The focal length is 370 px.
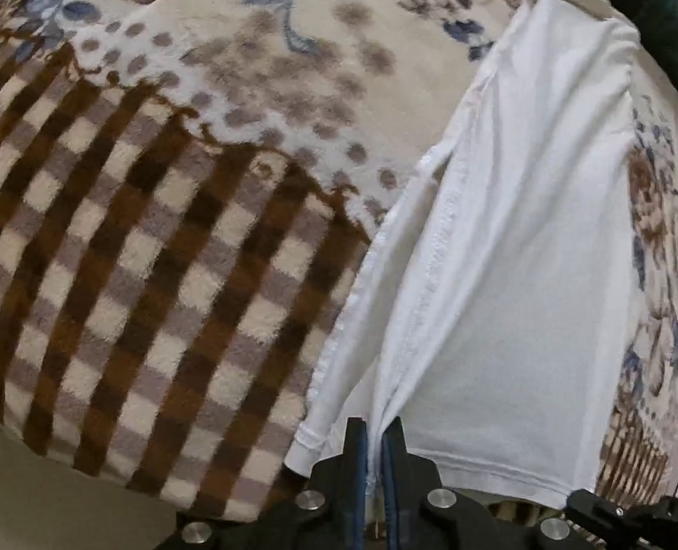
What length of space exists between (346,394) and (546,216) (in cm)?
15.0

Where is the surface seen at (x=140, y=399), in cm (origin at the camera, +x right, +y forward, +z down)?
(-7.6, 11.7, 4.3)

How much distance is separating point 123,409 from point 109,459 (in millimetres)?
24

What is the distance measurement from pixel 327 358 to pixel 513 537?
0.303 feet

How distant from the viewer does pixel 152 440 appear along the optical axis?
0.12 metres

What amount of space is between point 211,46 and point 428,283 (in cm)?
12.8

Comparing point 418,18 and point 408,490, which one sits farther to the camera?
point 418,18

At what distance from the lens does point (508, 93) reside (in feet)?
0.54

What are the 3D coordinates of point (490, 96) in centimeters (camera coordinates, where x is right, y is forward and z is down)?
(7.3, 15.9, -9.4)

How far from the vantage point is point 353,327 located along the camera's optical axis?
13.6 centimetres

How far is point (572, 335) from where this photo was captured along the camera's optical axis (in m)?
0.19

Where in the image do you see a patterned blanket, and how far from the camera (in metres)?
(128, 225), 0.119 metres

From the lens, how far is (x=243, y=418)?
12.9 cm

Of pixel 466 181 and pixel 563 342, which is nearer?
pixel 466 181

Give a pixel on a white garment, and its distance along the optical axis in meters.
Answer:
[521, 260], 0.175 meters

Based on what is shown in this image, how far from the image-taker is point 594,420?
0.618 ft

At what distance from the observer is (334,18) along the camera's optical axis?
5.41 inches

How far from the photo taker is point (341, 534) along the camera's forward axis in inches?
2.42

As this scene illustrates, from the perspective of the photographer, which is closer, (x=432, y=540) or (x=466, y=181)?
(x=432, y=540)
